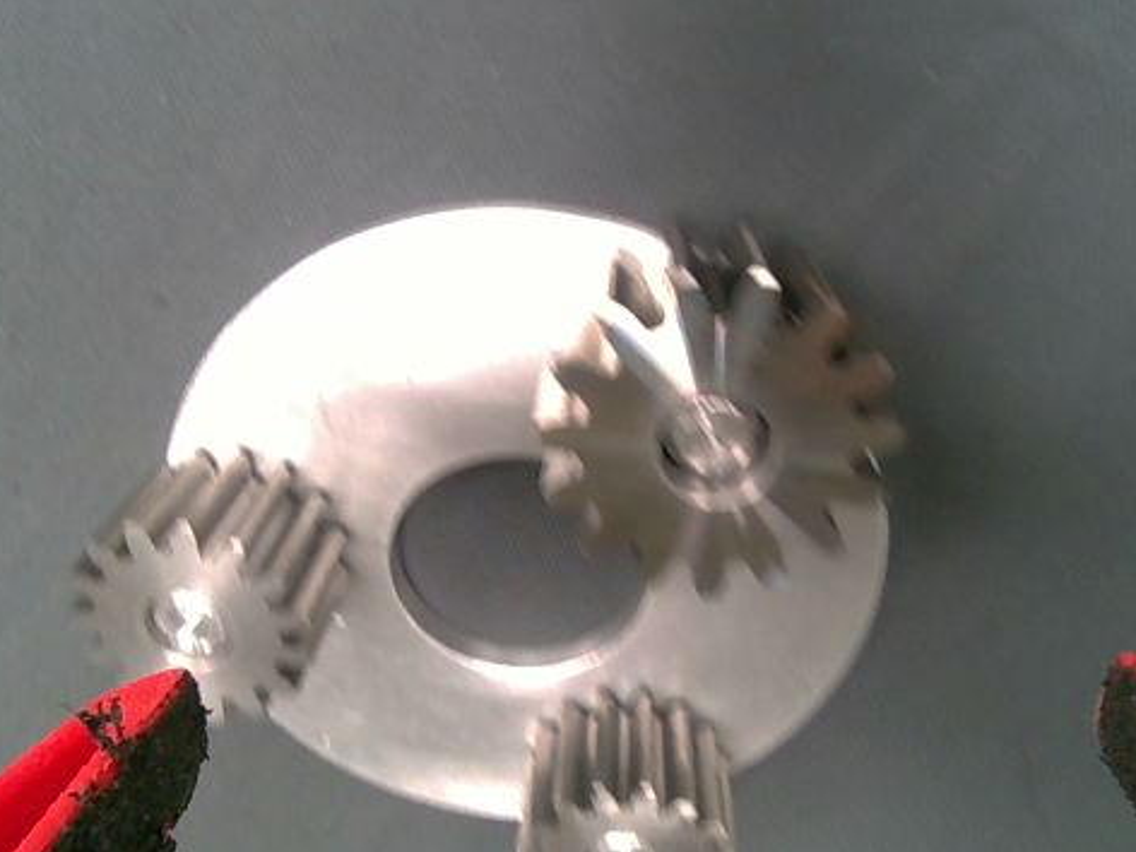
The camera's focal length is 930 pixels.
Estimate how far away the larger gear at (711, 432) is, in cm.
12.9
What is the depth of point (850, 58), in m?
0.139
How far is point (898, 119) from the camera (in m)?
0.143
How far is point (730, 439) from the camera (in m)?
0.130
